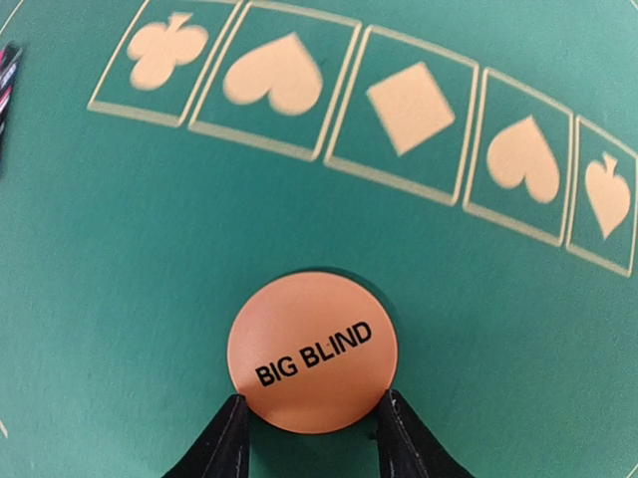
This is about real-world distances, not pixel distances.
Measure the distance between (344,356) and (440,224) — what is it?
0.158 ft

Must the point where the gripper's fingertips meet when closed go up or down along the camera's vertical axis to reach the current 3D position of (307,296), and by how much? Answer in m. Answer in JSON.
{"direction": "up", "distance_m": 0.036}

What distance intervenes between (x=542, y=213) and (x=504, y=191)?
0.058 ft

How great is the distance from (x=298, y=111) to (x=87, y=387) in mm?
118

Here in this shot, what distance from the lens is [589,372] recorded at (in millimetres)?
95

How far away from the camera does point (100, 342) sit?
0.314ft

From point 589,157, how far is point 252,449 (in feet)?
0.534

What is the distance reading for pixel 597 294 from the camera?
3.86 inches

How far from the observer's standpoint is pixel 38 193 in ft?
0.328

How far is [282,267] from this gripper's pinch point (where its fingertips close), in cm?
4.4

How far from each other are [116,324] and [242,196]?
2.31 inches

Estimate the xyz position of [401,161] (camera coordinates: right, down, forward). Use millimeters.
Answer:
(28, -23, 101)

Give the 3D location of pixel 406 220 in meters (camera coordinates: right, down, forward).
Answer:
(0.028, -0.005, 0.100)

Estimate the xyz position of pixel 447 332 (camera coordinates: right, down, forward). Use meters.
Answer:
(0.042, 0.029, 0.097)

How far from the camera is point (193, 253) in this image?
98 millimetres

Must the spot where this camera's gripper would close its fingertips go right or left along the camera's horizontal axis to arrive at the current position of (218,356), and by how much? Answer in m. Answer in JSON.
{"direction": "left", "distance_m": 0.029}

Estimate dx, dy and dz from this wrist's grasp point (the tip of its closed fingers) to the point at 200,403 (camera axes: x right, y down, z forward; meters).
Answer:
(-0.035, 0.000, 0.001)

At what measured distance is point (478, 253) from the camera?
0.325 ft

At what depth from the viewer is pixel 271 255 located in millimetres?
99

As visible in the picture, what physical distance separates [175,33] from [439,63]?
9.6 cm

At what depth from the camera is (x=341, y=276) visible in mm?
98

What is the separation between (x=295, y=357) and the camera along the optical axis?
0.294 ft
